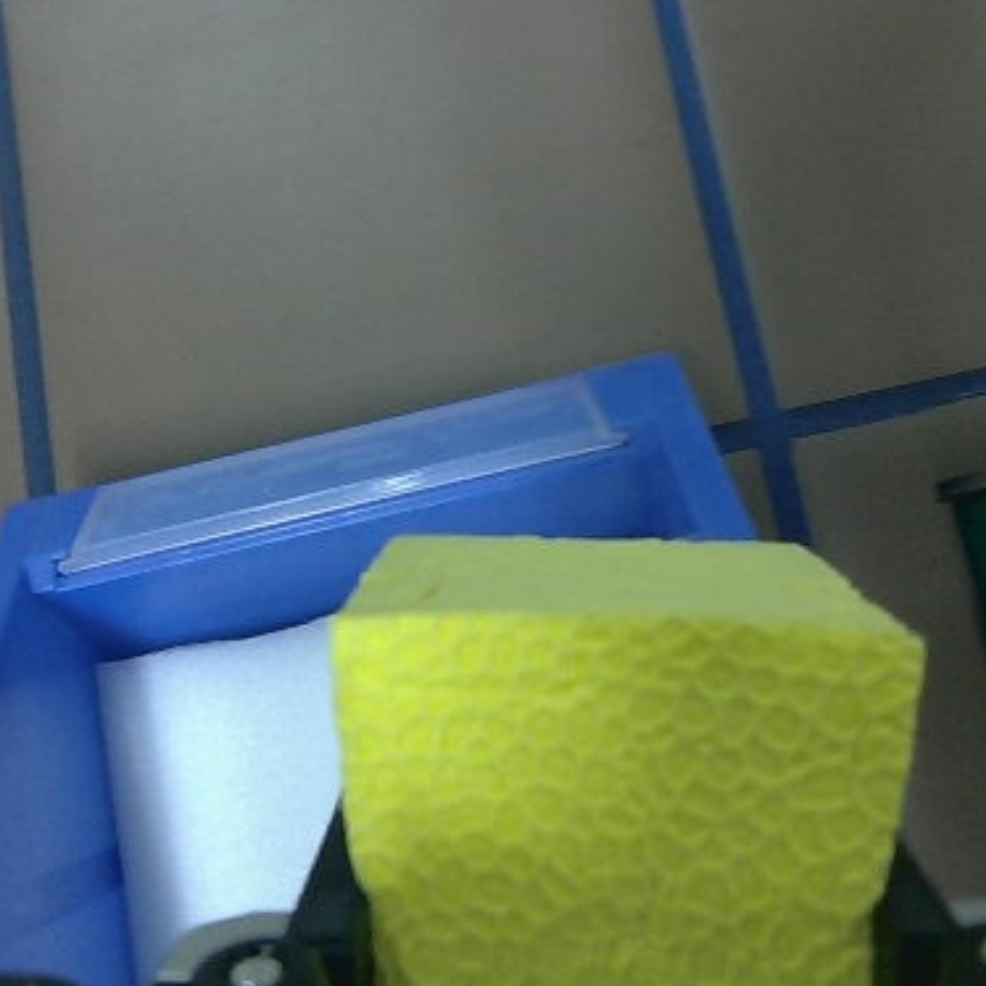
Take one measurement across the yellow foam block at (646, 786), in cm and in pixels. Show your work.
Real span ≈ 5.9 cm
Opposite edges: (346, 786), (902, 786)
Apparent span = 902 - 346 = 556 px
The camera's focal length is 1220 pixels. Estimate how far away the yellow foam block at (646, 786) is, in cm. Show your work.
Distance = focal length · real span / apparent span = 1220 · 5.9 / 556 = 12.9 cm
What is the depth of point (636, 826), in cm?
13.2
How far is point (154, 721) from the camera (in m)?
0.359
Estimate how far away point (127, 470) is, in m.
0.409
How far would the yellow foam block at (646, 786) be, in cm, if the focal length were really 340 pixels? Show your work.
Distance = focal length · real span / apparent span = 340 · 5.9 / 556 = 3.6 cm
